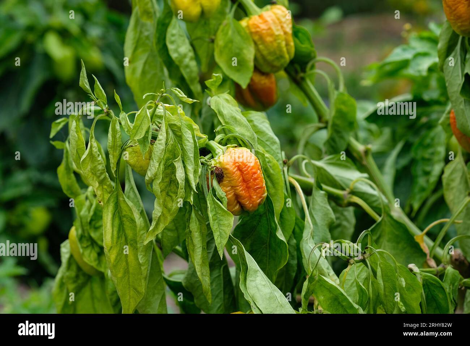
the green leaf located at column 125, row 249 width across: 0.052 m.
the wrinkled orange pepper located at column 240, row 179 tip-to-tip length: 0.073 m.
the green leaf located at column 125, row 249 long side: 0.139 m.
